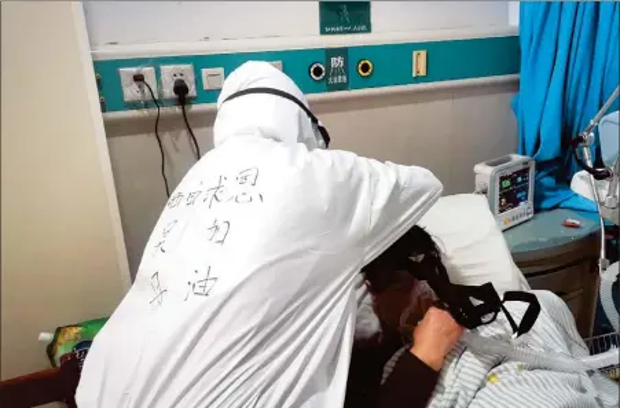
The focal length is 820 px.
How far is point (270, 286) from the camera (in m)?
1.795
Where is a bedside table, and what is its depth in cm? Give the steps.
Location: (561, 260)
Edges: (535, 214), (591, 334)
Size in the image = √((591 − 535)² + (334 − 214)²) = 132 px
Physical size ≈ 40.5 cm
Depth = focal length × physical size / size in the image = 820 × 40.5 / 132 = 251.6 cm
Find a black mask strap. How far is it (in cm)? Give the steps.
Location: (476, 300)
Edges: (407, 268), (535, 322)
Size in the image = √((535 − 407)² + (322 − 268)²) = 139 px
Physical size ≈ 34.6 cm
Depth = focal length × physical size / size in the image = 820 × 34.6 / 139 = 204.1 cm
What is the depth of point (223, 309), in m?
1.782
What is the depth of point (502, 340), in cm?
205.4
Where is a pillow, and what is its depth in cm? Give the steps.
Location: (461, 252)
Edges: (356, 320), (496, 227)
Size in the image = √((496 − 356)² + (320 − 227)²) = 168 px
Physical size ≈ 50.8 cm
Depth = focal length × physical size / size in the image = 820 × 50.8 / 168 = 248.0 cm
